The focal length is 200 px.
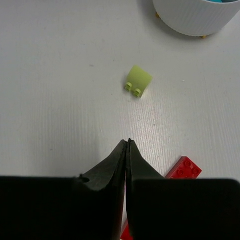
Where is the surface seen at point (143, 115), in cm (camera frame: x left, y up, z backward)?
(-3.7, 0.7, -30.8)

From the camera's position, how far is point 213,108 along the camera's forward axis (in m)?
0.31

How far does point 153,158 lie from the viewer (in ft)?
0.97

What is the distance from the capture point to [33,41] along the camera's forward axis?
12.85 inches

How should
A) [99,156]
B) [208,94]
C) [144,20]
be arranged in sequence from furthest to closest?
[144,20], [208,94], [99,156]

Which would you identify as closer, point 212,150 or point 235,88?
point 212,150

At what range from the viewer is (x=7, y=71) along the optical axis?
1.036 feet

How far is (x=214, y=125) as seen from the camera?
0.31 meters

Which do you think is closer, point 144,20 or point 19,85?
point 19,85

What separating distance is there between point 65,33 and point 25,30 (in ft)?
0.21

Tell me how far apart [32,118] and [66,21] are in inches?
6.72

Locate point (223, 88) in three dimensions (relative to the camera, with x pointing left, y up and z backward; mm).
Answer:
(-176, 54, -320)

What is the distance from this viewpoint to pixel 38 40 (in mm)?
327

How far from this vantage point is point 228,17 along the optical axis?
267 mm

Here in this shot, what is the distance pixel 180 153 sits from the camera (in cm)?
29.8

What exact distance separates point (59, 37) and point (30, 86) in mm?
93

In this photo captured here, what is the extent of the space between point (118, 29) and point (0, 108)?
0.23 meters
